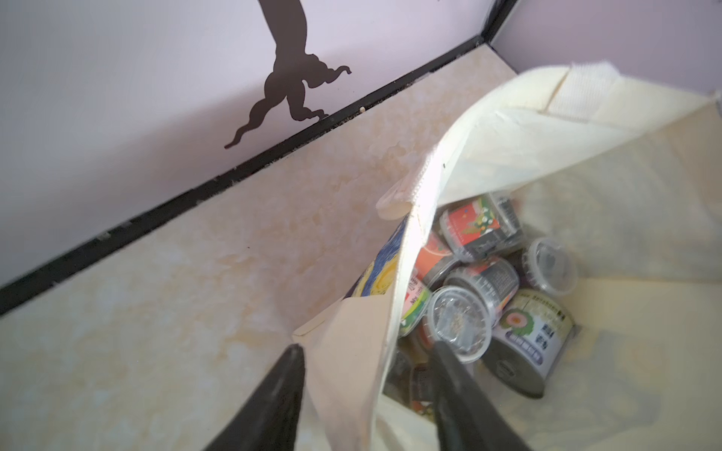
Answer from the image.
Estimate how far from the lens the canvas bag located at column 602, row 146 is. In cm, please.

Its depth is about 22.6 centimetres.

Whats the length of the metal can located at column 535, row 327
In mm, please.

Approximately 106 millimetres.

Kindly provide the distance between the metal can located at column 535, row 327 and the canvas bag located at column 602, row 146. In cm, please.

Straight line: 18.1 centimetres.

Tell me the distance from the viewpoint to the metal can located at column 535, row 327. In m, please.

0.274 metres from the camera.

